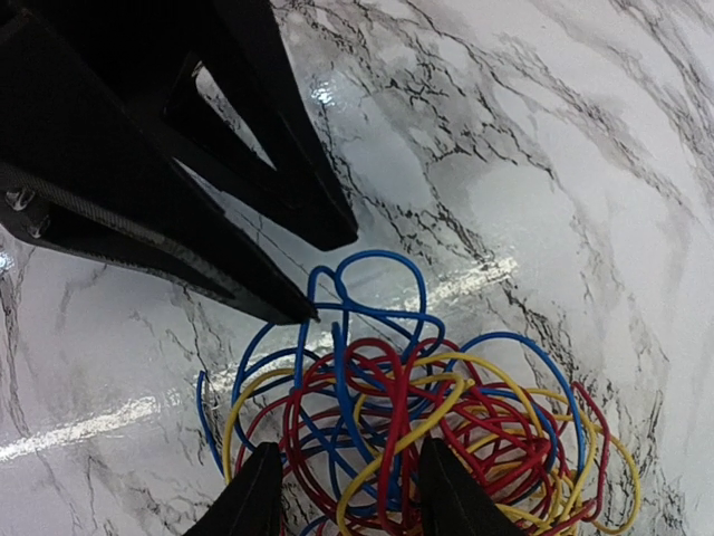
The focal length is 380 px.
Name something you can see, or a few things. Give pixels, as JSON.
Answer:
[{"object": "cables", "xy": [424, 424]}]

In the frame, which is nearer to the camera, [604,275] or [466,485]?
[466,485]

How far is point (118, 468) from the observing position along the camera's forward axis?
0.426 ft

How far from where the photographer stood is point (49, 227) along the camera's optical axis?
73 millimetres

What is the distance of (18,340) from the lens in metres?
0.145

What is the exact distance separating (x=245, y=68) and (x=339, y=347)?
79 mm

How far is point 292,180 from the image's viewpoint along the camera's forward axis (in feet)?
0.278

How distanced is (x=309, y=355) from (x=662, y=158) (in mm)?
187

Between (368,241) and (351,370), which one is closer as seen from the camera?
(351,370)

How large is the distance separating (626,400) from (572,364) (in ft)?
0.107

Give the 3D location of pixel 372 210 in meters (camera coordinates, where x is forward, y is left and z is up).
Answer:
(0.144, -0.009, 0.021)

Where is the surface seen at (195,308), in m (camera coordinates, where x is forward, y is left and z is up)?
(0.141, 0.059, -0.017)

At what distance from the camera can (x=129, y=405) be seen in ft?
0.443

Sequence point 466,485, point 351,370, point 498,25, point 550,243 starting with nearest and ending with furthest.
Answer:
1. point 466,485
2. point 351,370
3. point 550,243
4. point 498,25

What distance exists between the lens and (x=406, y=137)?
149 millimetres

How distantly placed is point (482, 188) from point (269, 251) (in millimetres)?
86

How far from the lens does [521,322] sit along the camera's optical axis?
132 mm

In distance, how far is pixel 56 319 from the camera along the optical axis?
0.145 metres
